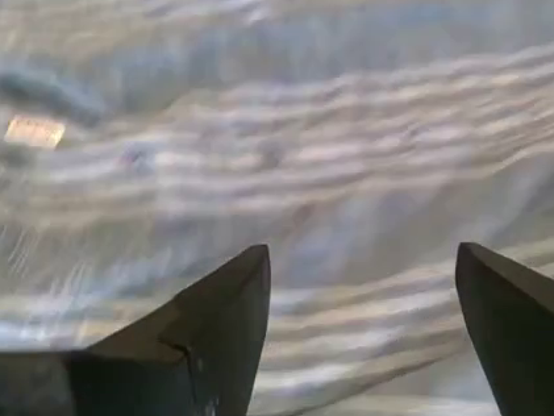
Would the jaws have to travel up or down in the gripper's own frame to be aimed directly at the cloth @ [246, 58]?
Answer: up
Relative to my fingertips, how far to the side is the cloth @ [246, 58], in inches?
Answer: 2.7 in to the left
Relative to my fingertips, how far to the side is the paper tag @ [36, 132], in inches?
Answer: 8.5 in to the left
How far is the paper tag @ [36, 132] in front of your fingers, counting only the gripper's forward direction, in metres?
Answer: ~0.201 m
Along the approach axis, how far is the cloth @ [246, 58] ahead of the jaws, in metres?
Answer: ~0.242 m
